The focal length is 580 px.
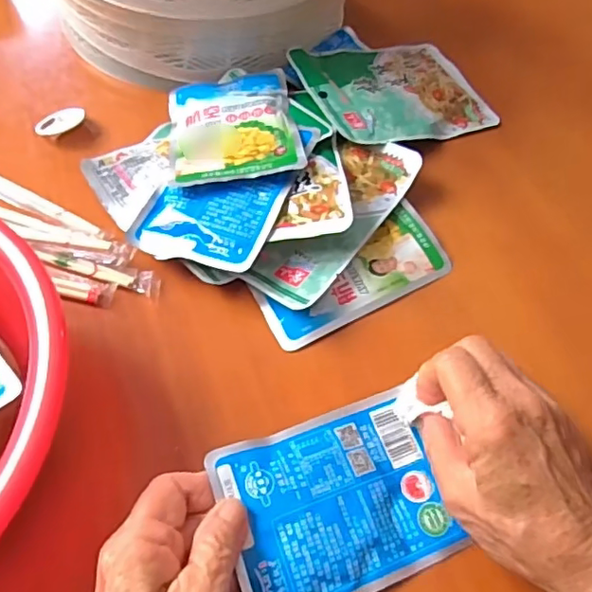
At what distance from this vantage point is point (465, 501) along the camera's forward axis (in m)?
0.268

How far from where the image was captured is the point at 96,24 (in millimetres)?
436

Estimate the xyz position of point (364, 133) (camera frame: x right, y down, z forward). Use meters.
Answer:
(0.049, -0.117, 0.409)

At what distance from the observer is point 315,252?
1.209 ft

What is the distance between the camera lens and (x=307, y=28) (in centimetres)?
46.2

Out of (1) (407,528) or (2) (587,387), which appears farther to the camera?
(2) (587,387)

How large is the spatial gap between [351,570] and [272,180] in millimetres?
227

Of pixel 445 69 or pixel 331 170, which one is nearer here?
pixel 331 170

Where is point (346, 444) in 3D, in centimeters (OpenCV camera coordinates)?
(2.7, 7.9, 31.4)

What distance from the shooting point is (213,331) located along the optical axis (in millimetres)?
355

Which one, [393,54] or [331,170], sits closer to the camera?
[331,170]

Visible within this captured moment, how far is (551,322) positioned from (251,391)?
19.3 centimetres

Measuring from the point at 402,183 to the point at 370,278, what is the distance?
77mm

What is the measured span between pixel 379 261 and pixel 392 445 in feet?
0.385

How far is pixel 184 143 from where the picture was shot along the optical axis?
0.400 metres

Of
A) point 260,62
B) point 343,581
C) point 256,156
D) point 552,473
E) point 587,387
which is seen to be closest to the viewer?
point 552,473

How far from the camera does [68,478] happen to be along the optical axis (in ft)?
1.008

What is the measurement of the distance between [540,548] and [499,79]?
1.292 ft

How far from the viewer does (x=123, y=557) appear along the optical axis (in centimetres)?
23.9

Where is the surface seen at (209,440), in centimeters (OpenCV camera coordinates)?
(-4.7, 7.9, 32.4)

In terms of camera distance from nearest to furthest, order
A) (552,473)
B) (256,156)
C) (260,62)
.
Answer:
1. (552,473)
2. (256,156)
3. (260,62)

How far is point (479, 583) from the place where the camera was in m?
0.289

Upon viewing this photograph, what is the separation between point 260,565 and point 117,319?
0.163 metres
